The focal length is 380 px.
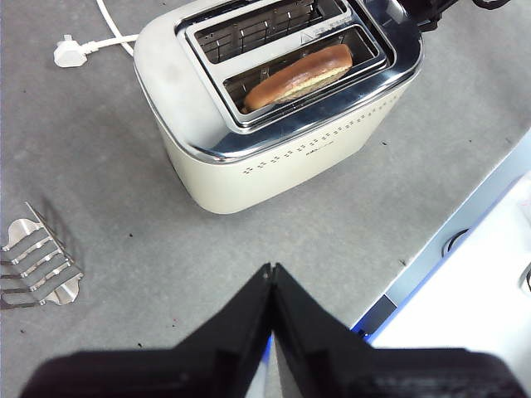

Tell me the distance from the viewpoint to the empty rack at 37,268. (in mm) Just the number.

424

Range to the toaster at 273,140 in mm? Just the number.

300

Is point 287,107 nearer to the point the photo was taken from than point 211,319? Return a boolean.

false

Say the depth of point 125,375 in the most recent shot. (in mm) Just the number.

53

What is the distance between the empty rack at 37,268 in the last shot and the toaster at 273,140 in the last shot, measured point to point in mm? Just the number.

317

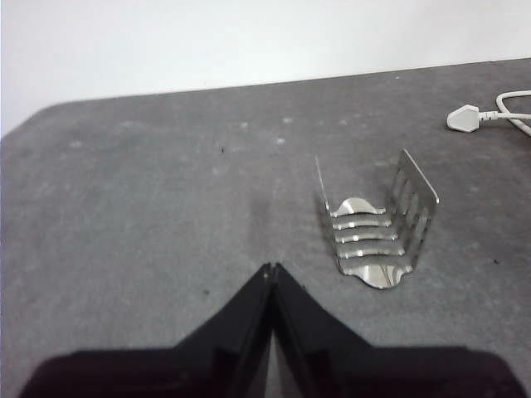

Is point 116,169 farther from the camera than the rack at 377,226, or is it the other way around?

point 116,169

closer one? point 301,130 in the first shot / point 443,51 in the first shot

point 301,130 in the first shot

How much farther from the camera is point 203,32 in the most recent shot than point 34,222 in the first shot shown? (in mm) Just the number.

229

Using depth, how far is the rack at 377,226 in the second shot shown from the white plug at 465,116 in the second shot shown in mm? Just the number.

245

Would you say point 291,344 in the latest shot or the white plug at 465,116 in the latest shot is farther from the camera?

white plug at 465,116 in the latest shot

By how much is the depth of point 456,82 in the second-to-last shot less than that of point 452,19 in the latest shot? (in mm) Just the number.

124

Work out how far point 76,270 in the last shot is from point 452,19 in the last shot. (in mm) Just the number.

728

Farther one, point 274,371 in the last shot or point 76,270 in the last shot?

point 76,270 in the last shot

